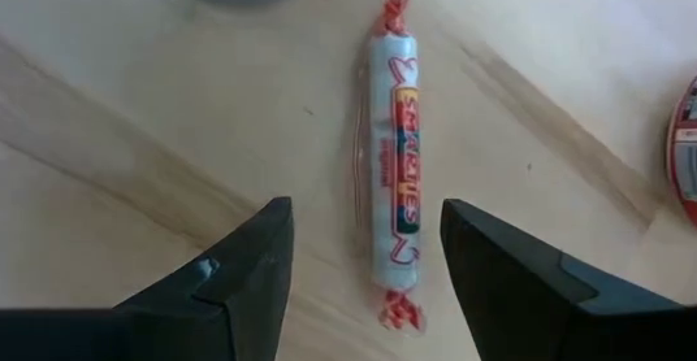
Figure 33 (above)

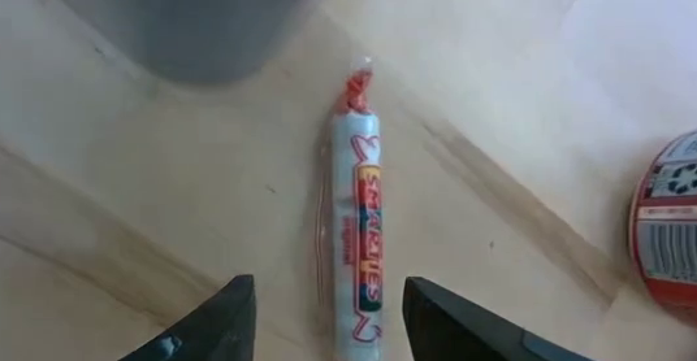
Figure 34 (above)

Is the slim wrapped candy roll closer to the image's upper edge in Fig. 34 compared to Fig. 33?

no

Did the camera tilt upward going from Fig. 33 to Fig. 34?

yes

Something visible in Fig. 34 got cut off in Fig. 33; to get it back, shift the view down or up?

up

